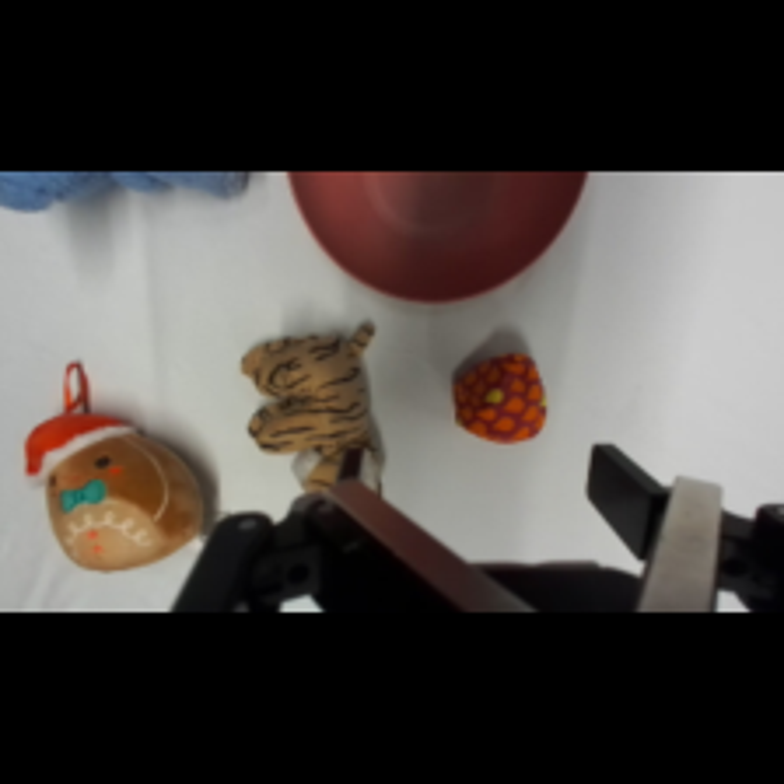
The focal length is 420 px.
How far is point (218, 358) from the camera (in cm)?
32.8
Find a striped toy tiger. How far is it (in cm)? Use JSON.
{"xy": [320, 386], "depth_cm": 27.6}
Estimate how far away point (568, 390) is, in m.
0.332
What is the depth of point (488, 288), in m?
0.257
